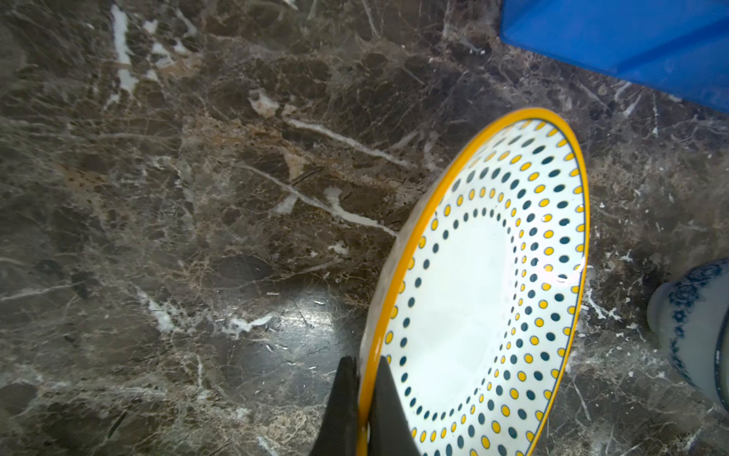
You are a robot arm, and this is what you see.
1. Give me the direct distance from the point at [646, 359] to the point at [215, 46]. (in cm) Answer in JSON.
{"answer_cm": 42.1}
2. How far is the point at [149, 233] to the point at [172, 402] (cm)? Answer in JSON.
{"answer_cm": 9.6}
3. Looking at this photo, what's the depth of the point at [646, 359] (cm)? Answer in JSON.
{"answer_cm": 24.1}
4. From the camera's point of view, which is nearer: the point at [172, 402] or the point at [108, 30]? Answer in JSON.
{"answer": "point at [108, 30]"}
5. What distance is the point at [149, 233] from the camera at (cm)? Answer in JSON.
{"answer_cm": 14.4}
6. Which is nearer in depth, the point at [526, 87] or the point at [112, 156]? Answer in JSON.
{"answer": "point at [112, 156]"}
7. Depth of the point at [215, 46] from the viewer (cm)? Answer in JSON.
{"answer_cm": 14.2}
